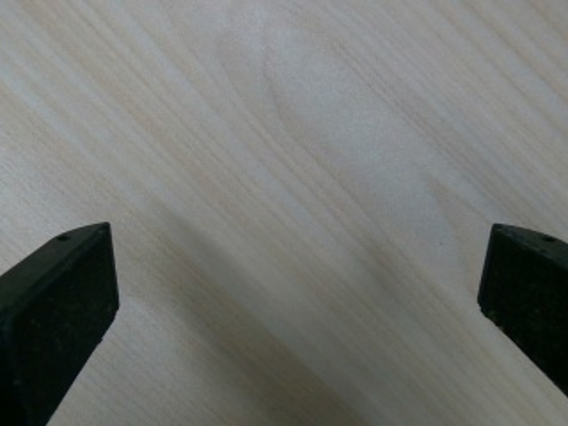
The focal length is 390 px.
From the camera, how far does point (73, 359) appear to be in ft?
0.226

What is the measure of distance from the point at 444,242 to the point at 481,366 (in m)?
0.042

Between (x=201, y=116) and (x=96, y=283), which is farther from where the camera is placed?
(x=201, y=116)

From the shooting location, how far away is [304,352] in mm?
121

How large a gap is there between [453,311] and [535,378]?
36 millimetres

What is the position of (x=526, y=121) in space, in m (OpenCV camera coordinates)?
(0.079, -0.030, 0.129)

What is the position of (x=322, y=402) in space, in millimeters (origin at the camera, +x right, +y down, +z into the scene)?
(12, 59, 121)

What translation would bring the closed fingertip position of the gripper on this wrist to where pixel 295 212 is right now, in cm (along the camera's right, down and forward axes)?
(0.1, -0.7, 0.8)

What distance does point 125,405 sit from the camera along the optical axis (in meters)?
0.114

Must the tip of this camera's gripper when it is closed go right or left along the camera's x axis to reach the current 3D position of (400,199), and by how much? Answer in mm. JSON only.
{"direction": "right", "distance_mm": 34}

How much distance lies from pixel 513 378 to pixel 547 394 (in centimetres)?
1.3

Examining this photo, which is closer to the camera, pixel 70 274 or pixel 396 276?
pixel 70 274

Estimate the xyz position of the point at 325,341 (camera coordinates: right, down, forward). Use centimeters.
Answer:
(1.3, 4.0, 12.1)

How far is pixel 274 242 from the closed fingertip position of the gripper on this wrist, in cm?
0.9

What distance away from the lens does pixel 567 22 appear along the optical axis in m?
0.131

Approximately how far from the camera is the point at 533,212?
0.129 m

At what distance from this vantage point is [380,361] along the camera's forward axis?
123mm

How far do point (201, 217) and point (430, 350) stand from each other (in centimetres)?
8.4

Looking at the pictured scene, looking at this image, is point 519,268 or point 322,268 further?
point 322,268

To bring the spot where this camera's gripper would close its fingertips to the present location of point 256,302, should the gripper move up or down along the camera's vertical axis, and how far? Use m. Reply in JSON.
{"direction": "down", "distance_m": 0.021}

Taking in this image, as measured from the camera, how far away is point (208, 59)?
4.63 inches

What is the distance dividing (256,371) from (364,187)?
6.7 cm

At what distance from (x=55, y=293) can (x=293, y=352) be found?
0.077 m

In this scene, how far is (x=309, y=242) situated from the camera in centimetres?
12.1

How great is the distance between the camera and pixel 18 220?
4.36 inches
